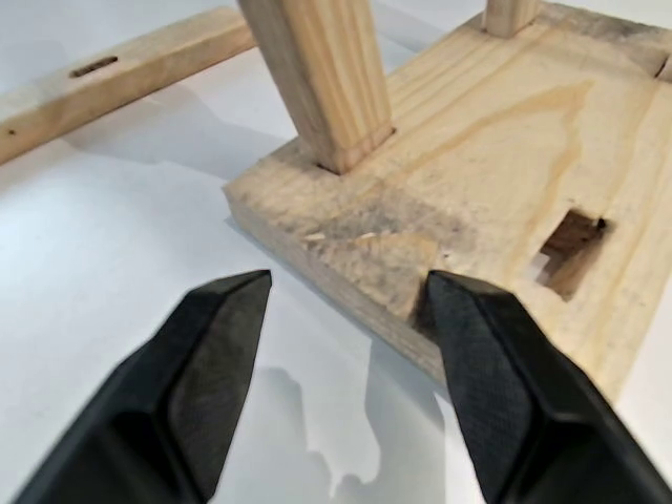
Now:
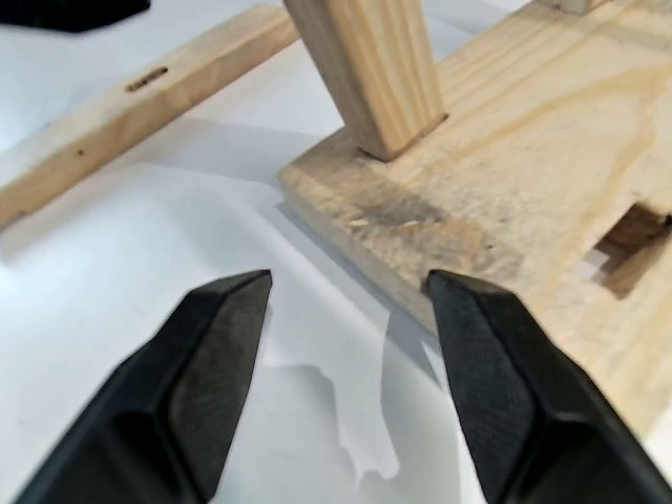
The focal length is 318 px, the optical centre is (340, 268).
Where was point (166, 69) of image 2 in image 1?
[116, 59]
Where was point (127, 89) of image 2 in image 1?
[71, 75]
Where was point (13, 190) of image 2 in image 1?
out of view
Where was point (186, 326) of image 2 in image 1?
on the gripper
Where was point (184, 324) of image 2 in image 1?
on the gripper
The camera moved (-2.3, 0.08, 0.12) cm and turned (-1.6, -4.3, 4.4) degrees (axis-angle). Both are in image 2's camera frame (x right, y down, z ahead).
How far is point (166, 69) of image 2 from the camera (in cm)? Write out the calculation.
Match in image 1: (116, 59)
Lens distortion: small
Corrected for the turn = (116, 59) rotated by (1.6, 4.3, -4.4) degrees = (132, 73)
Disparity in x = 132 − 166 = -34 px
Pixels from centre = 132 − 340 = -208 px
Depth = (focal length × move right − pixels from centre × move ahead) / disparity = (318 × (-2.3) − (-208) × 0.12) / (-34) = (-731.4 − (-24.96)) / (-34) = -706.44 / (-34) = 20.8 cm
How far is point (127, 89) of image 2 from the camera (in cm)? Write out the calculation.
Match in image 1: (71, 75)
Lens distortion: small
Corrected for the turn = (71, 75) rotated by (1.6, 4.3, -4.4) degrees = (92, 94)
Disparity in x = 92 − 127 = -35 px
Pixels from centre = 92 − 340 = -248 px
Depth = (focal length × move right − pixels from centre × move ahead) / disparity = (318 × (-2.3) − (-248) × 0.12) / (-35) = (-731.4 − (-29.76)) / (-35) = -701.64 / (-35) = 20.0 cm
